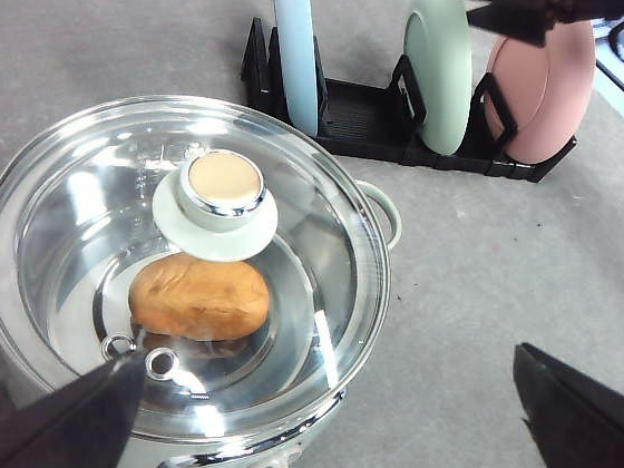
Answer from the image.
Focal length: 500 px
<question>How far away does the spot at (455, 250) sit from the point where this was shot?</question>
<answer>57.2 cm</answer>
<question>Compared with the spot at (601, 10), is the spot at (450, 15) farther from the camera? True or false?</question>
<answer>true</answer>
<question>What's the camera depth reading for the spot at (191, 275)?</question>
<answer>34.5 cm</answer>
<question>Is the spot at (166, 52) more than 30 cm from where the picture was taken? True or false?</question>
<answer>true</answer>
<question>I'd like to know the distance between the spot at (601, 10) and the spot at (556, 130).</question>
<answer>17.5 cm</answer>
